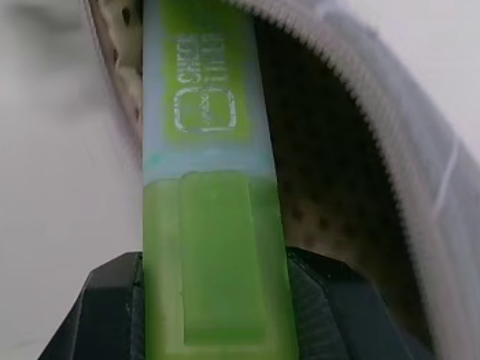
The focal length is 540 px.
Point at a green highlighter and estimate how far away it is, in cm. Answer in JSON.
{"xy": [218, 312], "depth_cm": 8.4}
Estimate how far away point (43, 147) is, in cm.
16.1
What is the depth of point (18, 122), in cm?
16.2
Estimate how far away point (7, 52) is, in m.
0.167
